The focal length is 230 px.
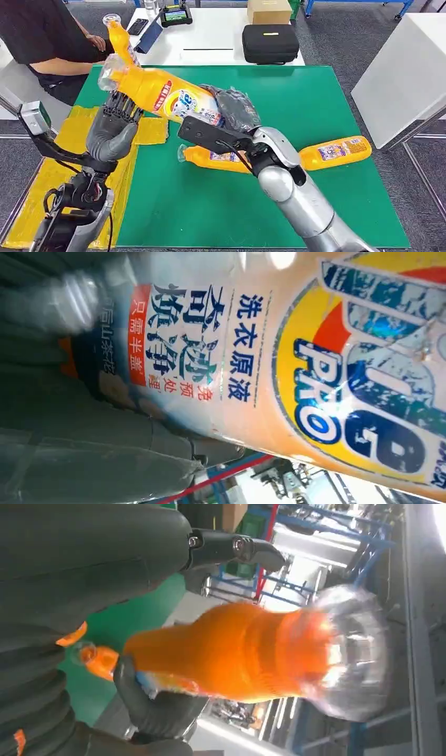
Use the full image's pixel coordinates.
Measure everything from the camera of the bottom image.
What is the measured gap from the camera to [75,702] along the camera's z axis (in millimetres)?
655

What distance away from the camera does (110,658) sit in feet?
2.102
